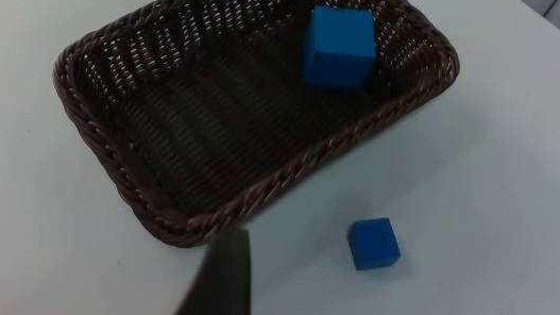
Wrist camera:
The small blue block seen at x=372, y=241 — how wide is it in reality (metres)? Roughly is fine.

Roughly 0.03 metres.

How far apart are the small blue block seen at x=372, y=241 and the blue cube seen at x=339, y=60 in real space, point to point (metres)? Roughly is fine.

About 0.15 metres, straight-line.

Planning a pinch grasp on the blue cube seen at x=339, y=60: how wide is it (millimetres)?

60 millimetres

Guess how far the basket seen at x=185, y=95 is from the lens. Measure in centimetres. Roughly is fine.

The camera is 56 centimetres from the basket seen at x=185, y=95.

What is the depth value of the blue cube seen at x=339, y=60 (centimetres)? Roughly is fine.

The blue cube seen at x=339, y=60 sits about 53 centimetres away.

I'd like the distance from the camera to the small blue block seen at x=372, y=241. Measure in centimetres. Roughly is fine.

Depth: 48 centimetres.

